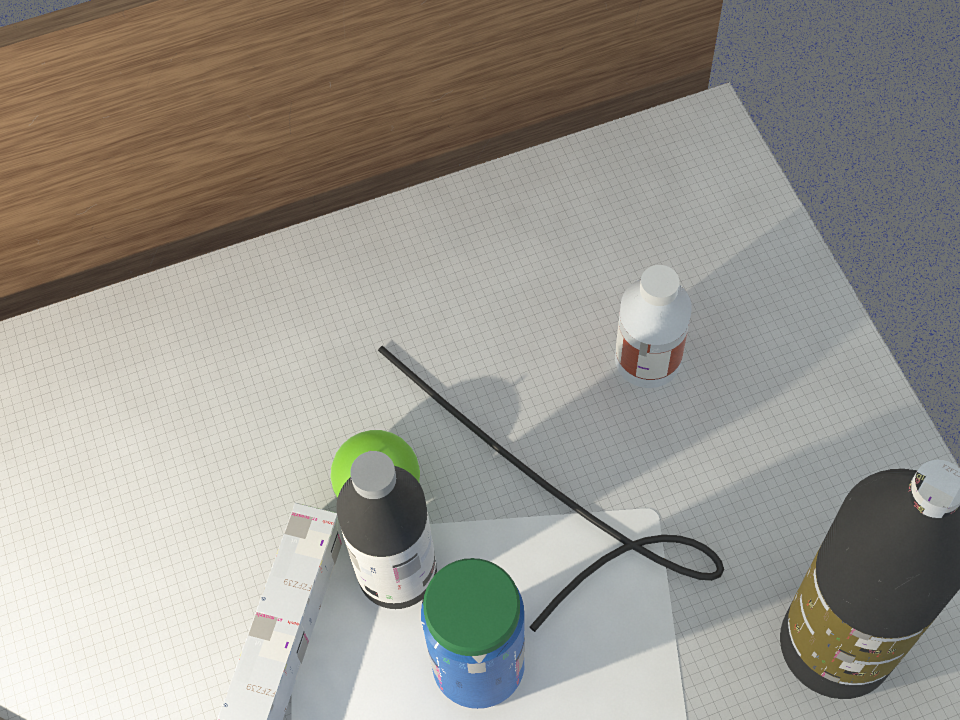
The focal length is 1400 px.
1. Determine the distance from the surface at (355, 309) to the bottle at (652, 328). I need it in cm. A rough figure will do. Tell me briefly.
About 28 cm apart.
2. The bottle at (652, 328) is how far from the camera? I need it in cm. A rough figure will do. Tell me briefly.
The bottle at (652, 328) sits about 111 cm away.
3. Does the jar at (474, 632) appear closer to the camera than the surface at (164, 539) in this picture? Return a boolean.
true
